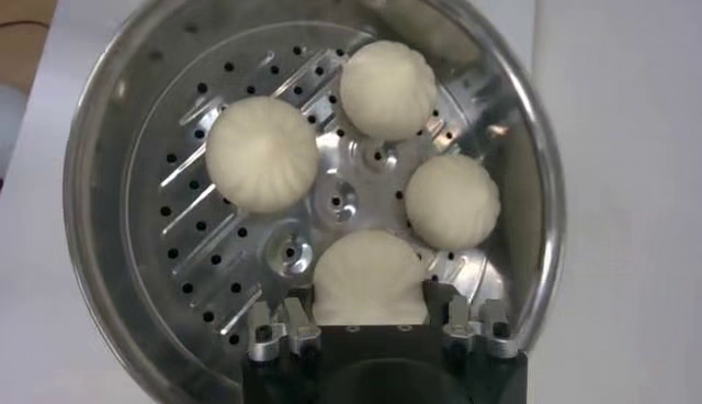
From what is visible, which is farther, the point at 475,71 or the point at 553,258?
the point at 475,71

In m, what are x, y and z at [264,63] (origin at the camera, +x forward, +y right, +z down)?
(0.270, -0.067, -0.109)

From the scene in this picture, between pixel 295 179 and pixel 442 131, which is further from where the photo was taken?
pixel 442 131

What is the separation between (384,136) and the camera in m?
0.265

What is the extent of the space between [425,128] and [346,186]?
0.267ft

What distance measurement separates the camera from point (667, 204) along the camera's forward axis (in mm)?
432

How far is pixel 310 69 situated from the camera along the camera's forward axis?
28.0 cm

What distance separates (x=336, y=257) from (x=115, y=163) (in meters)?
0.139

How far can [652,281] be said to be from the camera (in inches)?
17.73

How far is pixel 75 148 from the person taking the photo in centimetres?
16.6

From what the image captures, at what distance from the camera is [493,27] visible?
0.827 feet

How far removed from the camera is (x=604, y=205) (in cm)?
44.4

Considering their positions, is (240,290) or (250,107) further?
(240,290)

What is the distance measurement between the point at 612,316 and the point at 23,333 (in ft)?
2.092

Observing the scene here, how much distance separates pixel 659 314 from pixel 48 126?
724 mm

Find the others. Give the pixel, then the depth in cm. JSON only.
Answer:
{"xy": [261, 153], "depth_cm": 21.2}

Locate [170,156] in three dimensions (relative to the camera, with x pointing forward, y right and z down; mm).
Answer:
(239, -122, -35)

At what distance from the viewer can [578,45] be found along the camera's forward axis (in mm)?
487
